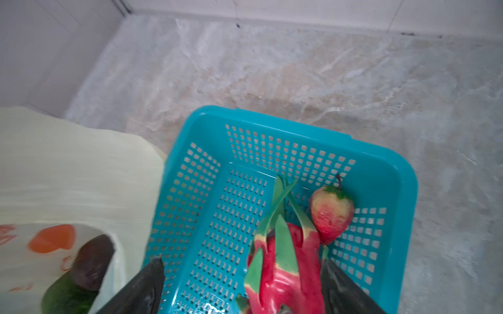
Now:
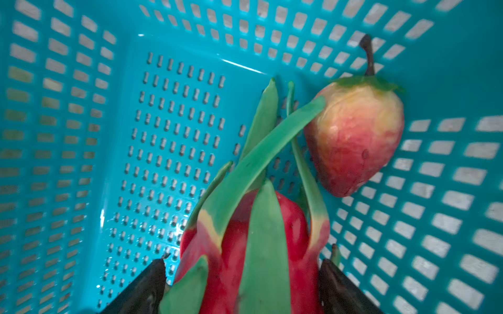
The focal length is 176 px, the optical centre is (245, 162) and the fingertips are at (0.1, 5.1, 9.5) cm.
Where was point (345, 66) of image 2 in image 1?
[331, 184]
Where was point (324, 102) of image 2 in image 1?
[316, 195]
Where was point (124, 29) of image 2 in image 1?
[223, 160]
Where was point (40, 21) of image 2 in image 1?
[191, 155]
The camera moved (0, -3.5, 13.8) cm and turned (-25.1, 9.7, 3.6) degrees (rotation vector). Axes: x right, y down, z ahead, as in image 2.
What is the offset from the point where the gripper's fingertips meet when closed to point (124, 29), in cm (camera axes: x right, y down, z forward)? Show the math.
In image 1: (223, 160)
Lens distortion: small
Corrected for the turn = (223, 160) rotated by (25.1, -9.7, -3.6) degrees = (184, 78)
Disparity in x = 184 - 124 = 60 px
Pixels from centre = 184 - 245 = -61 px
Depth = (focal length · move right - pixels from centre · move ahead) / disparity = (176 · 0 - (-61) · 13.8) / 60 = (0 - (-841.8)) / 60 = 841.8 / 60 = 14.0 cm
Right of the camera ≈ -9.7 cm
Down from the camera ≈ -9.9 cm
From the fingertips = (right, down, depth) - fingertips = (-9.7, -9.9, 14.0) - (0.1, 5.1, 9.5) = (-9.8, -15.0, 4.5) cm
Between the fingers? no
